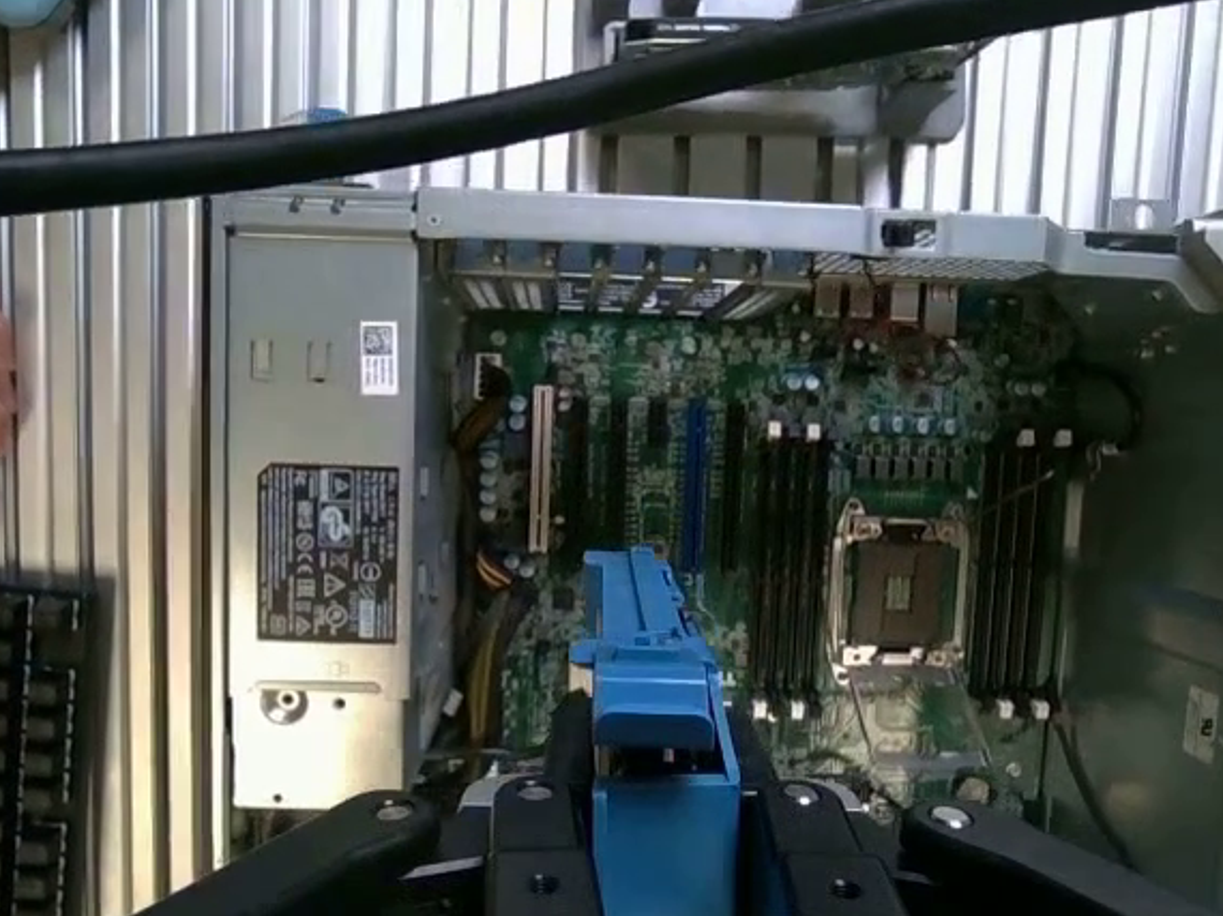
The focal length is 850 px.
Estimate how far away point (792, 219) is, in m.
0.295
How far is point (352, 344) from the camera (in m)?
0.296
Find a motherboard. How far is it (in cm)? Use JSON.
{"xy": [840, 468], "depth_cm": 45.7}
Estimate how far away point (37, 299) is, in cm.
45.4
